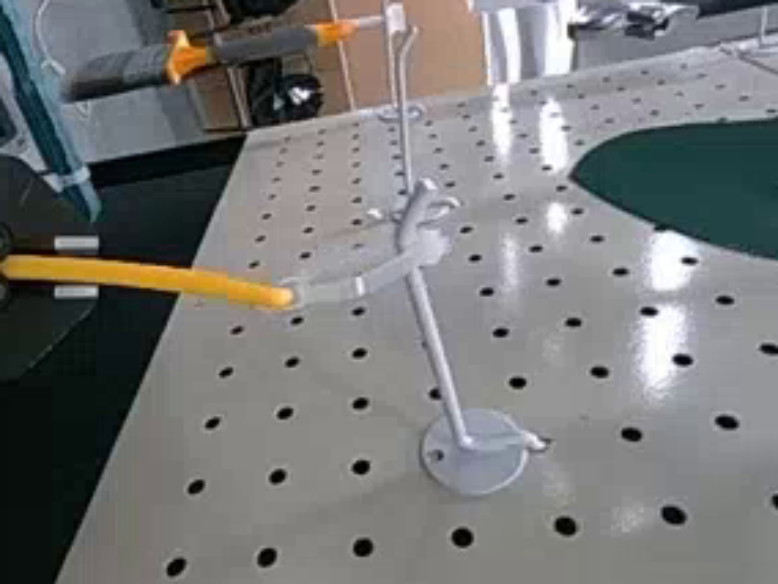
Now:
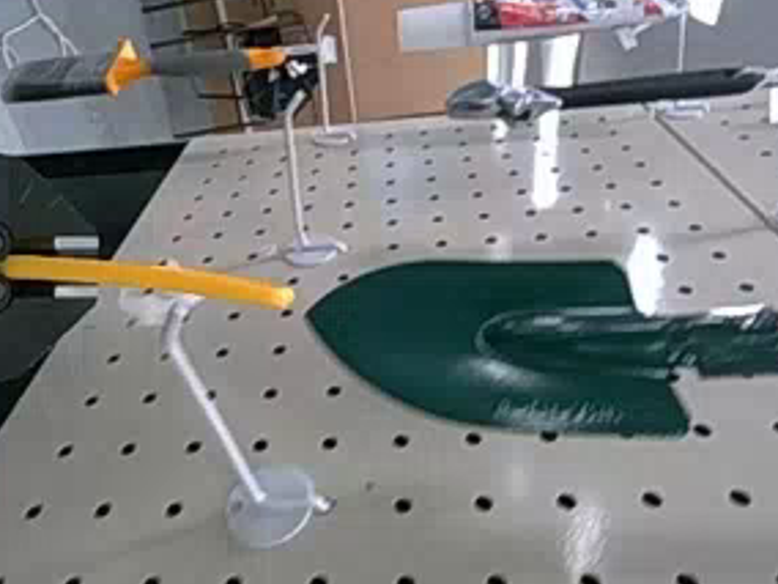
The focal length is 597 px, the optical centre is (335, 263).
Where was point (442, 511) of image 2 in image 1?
[680, 435]
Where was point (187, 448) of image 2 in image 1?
[353, 405]
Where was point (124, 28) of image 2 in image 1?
hidden
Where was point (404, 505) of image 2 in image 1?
[632, 434]
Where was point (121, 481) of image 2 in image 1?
[287, 445]
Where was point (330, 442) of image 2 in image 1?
[517, 382]
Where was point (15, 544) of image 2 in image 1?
[184, 521]
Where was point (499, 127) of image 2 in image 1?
[577, 83]
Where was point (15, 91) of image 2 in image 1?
[73, 92]
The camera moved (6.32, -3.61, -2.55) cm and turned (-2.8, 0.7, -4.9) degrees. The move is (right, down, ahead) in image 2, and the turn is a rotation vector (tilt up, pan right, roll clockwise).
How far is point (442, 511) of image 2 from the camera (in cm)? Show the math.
Same point in image 1: (680, 435)
Lens distortion: small
Without the rotation = (680, 435) rotated by (2.8, -0.7, 4.9) degrees = (651, 431)
Disparity in x = 651 − 442 = 209 px
Pixels from centre = 651 − 335 = 316 px
Depth = (focal length × move right − pixels from centre × move ahead) / disparity = (597 × 6.32 − 316 × (-2.55)) / 209 = (3773.04 − (-805.8)) / 209 = 4578.84 / 209 = 21.9 cm
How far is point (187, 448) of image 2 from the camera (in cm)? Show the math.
Same point in image 1: (353, 405)
Lens distortion: small
Without the rotation = (353, 405) rotated by (2.8, -0.7, 4.9) degrees = (335, 375)
Disparity in x = 335 − 187 = 148 px
Pixels from centre = 335 − 335 = 0 px
Depth = (focal length × move right − pixels from centre × move ahead) / disparity = (597 × 6.32 − 0 × (-2.55)) / 148 = (3773.04 − 0) / 148 = 3773.04 / 148 = 25.5 cm
